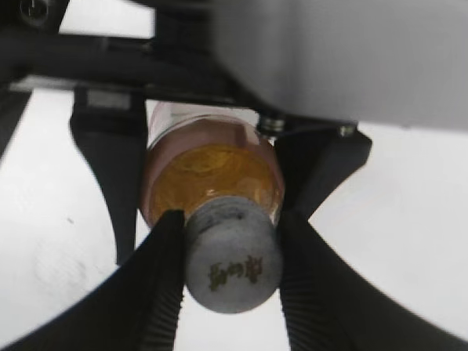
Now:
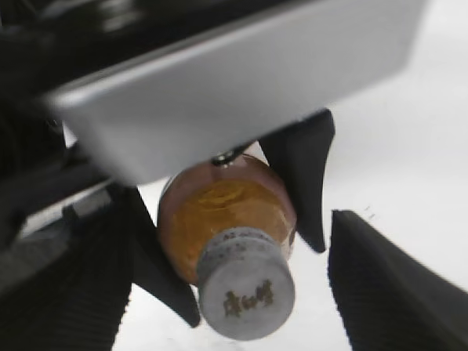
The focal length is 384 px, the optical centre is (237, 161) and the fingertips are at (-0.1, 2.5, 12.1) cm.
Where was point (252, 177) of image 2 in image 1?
[267, 160]
